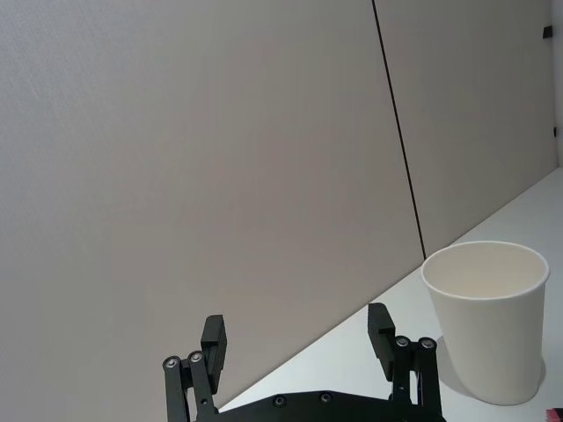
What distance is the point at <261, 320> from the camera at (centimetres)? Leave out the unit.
38.4

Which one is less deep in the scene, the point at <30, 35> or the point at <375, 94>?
point at <30, 35>

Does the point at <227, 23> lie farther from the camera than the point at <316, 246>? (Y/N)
N

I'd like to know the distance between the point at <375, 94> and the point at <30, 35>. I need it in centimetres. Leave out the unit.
35.9

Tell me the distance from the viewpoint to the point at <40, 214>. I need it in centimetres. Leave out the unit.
27.2

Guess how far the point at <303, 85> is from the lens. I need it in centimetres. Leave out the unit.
38.7

